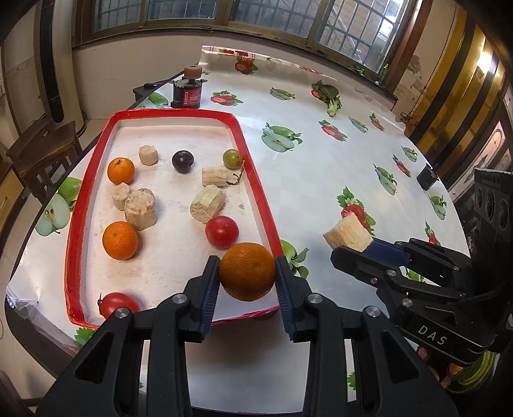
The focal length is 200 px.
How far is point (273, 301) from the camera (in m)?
0.177
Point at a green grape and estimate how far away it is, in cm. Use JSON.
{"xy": [232, 159], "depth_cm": 25.1}
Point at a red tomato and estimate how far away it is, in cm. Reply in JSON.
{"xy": [222, 232], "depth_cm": 17.9}
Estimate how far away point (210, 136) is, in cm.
29.8
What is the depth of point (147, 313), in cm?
7.1
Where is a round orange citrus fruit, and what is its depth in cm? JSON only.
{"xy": [247, 271], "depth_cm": 10.2}
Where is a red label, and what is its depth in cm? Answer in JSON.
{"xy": [187, 91], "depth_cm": 30.9}
